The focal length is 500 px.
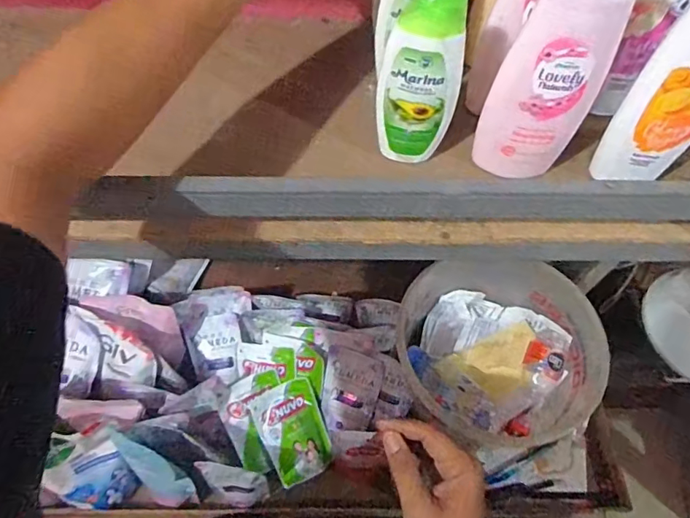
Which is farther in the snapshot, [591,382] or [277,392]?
[277,392]

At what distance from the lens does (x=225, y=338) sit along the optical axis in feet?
2.48

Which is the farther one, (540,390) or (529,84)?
(540,390)

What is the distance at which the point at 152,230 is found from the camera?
444 mm

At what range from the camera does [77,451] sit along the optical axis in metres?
0.64

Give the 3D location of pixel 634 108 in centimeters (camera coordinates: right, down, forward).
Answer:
(23.6, -12.3, 40.5)

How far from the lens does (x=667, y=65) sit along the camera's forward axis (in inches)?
14.60

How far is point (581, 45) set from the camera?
355 mm

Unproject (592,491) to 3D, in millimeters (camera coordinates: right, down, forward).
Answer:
(374, 351, 750)

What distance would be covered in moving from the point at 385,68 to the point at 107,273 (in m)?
0.56

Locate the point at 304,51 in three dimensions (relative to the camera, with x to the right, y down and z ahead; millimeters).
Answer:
(-47, -240, 574)

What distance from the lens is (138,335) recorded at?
674 mm

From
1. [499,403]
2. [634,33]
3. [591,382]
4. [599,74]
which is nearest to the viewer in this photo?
[599,74]

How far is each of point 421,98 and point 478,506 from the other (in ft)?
1.11

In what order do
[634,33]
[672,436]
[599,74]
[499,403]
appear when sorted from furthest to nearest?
[672,436] > [499,403] > [634,33] > [599,74]

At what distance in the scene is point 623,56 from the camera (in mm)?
465

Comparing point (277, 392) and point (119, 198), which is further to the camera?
point (277, 392)

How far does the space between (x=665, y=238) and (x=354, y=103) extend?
32.7 cm

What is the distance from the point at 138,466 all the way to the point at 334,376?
288mm

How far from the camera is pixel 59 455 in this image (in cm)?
63.4

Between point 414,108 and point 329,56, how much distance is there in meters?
0.17

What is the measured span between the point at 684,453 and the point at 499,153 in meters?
1.46

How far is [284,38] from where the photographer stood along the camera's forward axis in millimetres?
569
